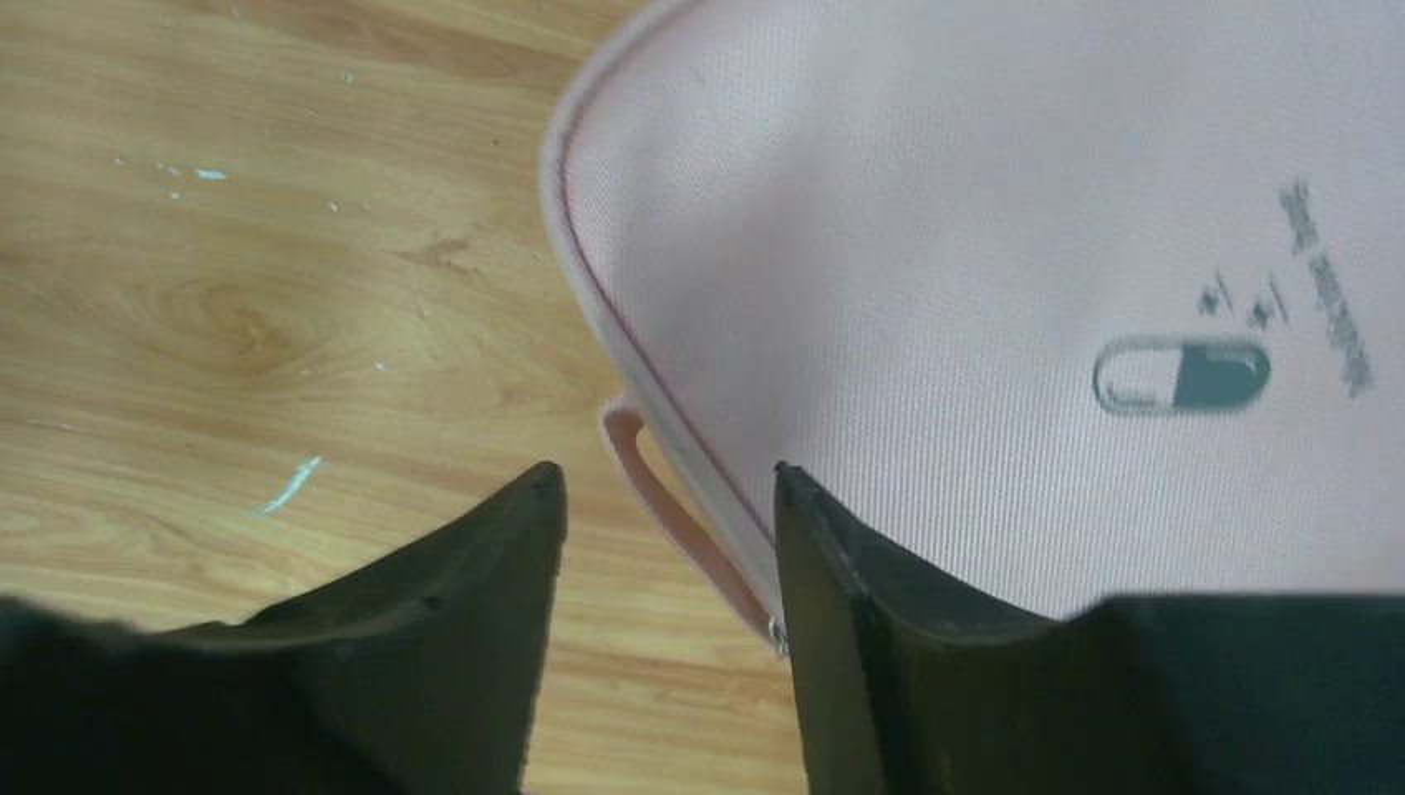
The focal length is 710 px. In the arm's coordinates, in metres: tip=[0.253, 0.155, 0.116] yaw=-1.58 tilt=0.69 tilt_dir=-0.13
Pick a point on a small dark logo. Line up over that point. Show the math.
Small dark logo: pixel (1158, 373)
Where the gripper would land: (666, 471)
Gap right in the picture ≈ 0.110 m
Gap up in the picture ≈ 0.020 m
Picture right, in the arm's axes = (cos(yaw), sin(yaw)) = (cos(-1.58), sin(-1.58)) = (-0.009, -1.000)
Picture up, in the arm's axes = (-sin(yaw), cos(yaw)) = (1.000, -0.009)
Move = gap right · picture right + gap up · picture up = 0.110 · (-0.009, -1.000) + 0.020 · (1.000, -0.009) = (0.019, -0.110) m
Target = tip + move = (0.253, 0.155) + (0.019, -0.110) = (0.272, 0.045) m
Length of the move = √(0.019² + (-0.110)²) = 0.112 m
Already lined up (within 0.02 m)? 0.112 ≥ 0.02, so no
